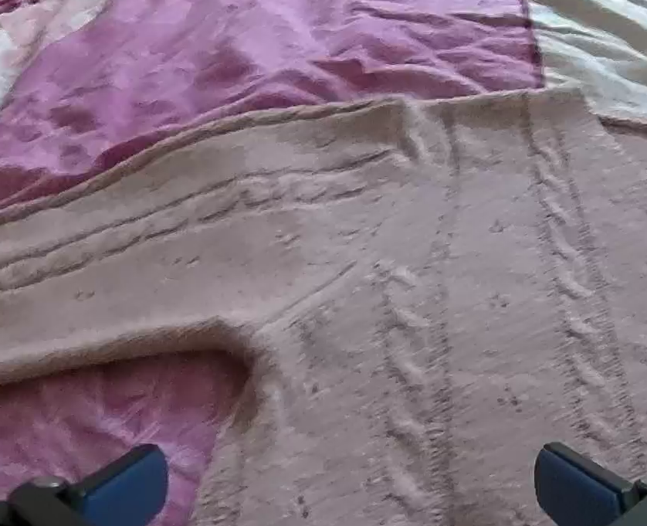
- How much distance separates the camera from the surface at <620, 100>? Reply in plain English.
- Relative to the camera, the surface at <620, 100> sits at a depth of 14.7in.
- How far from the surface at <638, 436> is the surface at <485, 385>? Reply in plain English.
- The estimated distance from the surface at <638, 436> to the surface at <485, 385> is 2.5in.
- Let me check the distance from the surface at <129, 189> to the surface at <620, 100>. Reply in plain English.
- distance from the surface at <129, 189> to the surface at <620, 100> is roughly 13.4in
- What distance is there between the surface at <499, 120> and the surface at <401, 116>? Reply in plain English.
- Taking depth into account, the surface at <499, 120> and the surface at <401, 116> are 2.5in apart.
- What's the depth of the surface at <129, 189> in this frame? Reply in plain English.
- The distance between the lens and the surface at <129, 189> is 11.8in.
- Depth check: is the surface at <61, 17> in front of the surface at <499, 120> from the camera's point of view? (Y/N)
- N.
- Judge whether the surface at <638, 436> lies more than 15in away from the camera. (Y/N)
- N.
